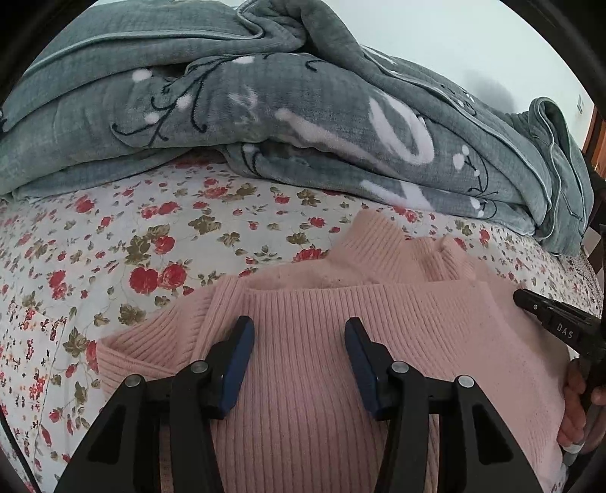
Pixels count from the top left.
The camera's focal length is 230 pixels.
Measured from the camera, the spot at pixel x=488, y=257 is 21.8 centimetres away.
Depth-wise, the thick grey blanket at pixel x=265, y=106 exceeds the pink ribbed knit sweater at pixel x=341, y=341 by 4.6 centimetres.
Out of the spot at pixel x=118, y=303 and the spot at pixel x=347, y=237, the one further from the camera is the spot at pixel x=347, y=237.
A string stretched from the pink ribbed knit sweater at pixel x=341, y=341 to the spot at pixel x=118, y=303 would measure 13.7 centimetres.
The depth at the floral sheet at pixel x=114, y=247 is 14.3 centimetres.
From the floral sheet at pixel x=114, y=247 to the thick grey blanket at pixel x=265, y=106 it is 16.9 centimetres.
